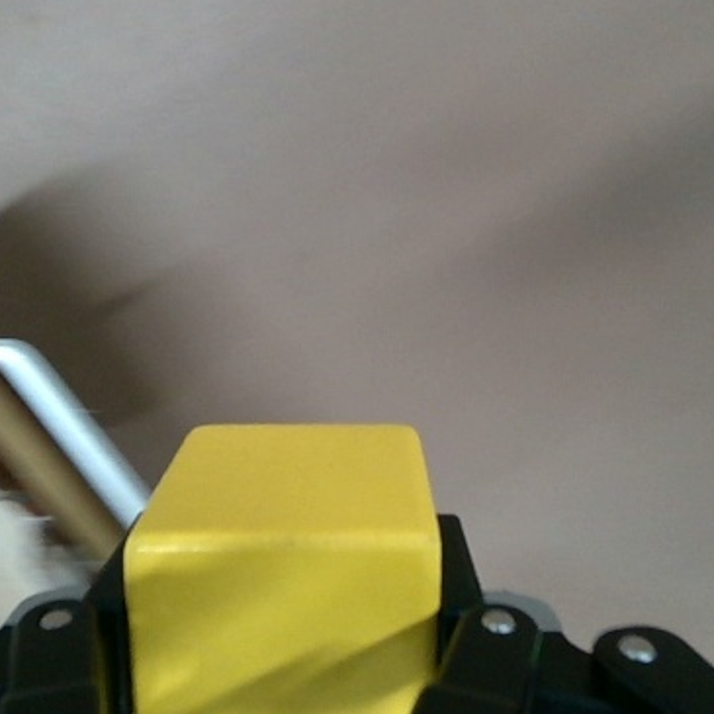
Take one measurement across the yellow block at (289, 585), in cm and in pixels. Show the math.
Real size ~ 4.9 cm
Edge pixels: (126, 585), (439, 585)
Apparent size = 439 - 126 = 313 px
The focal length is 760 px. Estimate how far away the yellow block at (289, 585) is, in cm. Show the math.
Depth = focal length * real size / apparent size = 760 * 4.9 / 313 = 11.9 cm
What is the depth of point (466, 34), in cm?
47.4
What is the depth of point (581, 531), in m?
0.584
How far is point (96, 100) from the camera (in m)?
0.486
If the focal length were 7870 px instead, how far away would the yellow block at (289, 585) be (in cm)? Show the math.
Depth = focal length * real size / apparent size = 7870 * 4.9 / 313 = 123.2 cm
